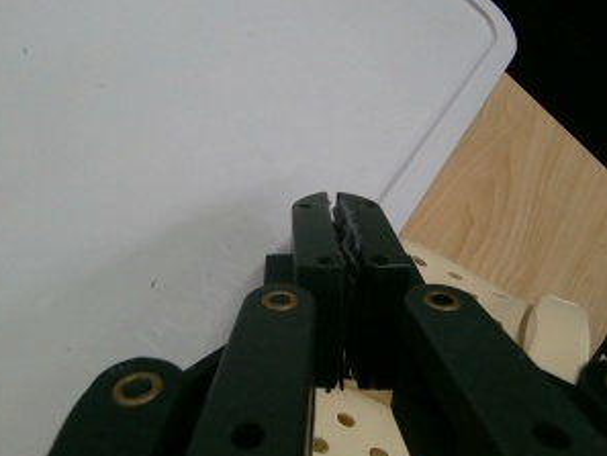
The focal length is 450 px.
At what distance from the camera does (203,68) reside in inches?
4.91

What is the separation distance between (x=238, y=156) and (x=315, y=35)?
0.188 ft

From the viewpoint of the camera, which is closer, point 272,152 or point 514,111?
point 272,152

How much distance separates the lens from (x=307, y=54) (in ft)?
0.47

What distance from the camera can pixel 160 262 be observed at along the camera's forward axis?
10.0 centimetres

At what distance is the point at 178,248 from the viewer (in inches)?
4.05

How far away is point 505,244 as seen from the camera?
0.39 meters

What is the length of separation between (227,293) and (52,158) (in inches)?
2.01

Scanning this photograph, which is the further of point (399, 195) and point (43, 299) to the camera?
point (399, 195)

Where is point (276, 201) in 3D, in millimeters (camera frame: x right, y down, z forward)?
(-7, -7, 117)

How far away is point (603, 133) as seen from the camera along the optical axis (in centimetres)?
48.7

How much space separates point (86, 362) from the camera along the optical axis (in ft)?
0.28

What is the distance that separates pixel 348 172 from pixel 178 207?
50mm

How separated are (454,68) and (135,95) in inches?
4.59

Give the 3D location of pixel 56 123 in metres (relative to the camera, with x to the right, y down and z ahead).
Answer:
(-0.059, -0.025, 0.103)

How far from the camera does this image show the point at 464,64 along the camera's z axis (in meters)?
0.17

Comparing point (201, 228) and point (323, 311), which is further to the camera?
point (201, 228)
